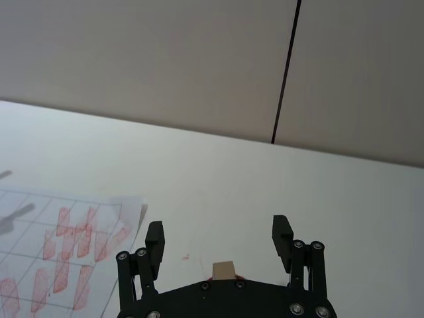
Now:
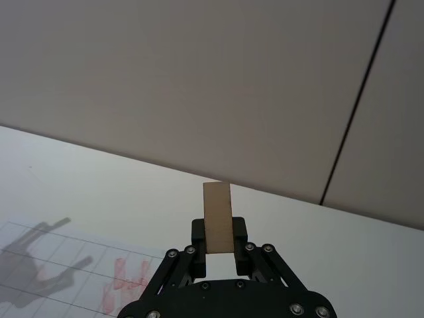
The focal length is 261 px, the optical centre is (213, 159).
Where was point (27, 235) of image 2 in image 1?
out of view
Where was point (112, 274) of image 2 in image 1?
[56, 222]
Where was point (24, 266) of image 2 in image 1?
out of view
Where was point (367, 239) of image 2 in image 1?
[316, 172]
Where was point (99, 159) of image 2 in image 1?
[45, 118]
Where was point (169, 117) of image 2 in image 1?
[111, 64]
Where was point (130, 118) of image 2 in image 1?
[71, 69]
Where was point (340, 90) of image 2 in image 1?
[276, 14]
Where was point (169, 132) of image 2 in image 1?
[114, 82]
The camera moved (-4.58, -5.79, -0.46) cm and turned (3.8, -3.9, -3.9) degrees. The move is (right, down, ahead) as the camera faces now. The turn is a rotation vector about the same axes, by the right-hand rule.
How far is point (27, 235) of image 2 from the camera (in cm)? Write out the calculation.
Same point in image 1: out of view, so can't triangulate
Depth by eye ≈ 34.9 cm
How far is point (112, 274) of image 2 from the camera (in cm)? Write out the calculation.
Same point in image 1: (56, 222)
Lens distortion: small
Corrected for the turn = (56, 222) rotated by (-3.8, 3.9, 3.9) degrees = (73, 228)
Shift in y = 228 − 274 = -46 px
Pixels from centre = 228 − 159 = 69 px
Depth = (focal length × move down − pixels from centre × move ahead) ÷ shift = (261 × (-5.79) − 69 × (-0.46)) ÷ (-46) = (-1511.19 − (-31.74)) ÷ (-46) = -1479.45 ÷ (-46) = 32.2 cm
